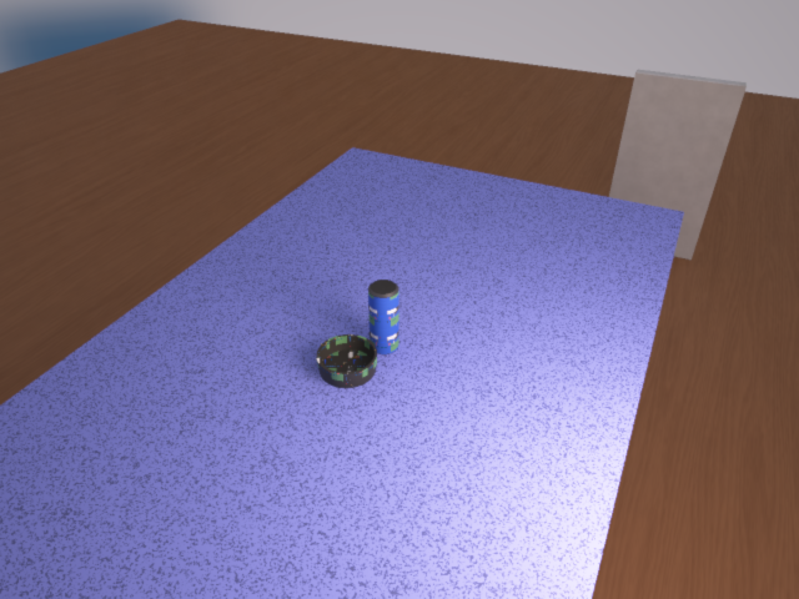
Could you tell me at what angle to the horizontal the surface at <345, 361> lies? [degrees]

0 deg

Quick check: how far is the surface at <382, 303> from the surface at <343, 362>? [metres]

0.134m

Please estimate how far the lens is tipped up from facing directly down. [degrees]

54 deg

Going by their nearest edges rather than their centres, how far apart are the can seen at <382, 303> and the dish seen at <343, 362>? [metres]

0.008m

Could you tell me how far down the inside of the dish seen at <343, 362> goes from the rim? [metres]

0.031m

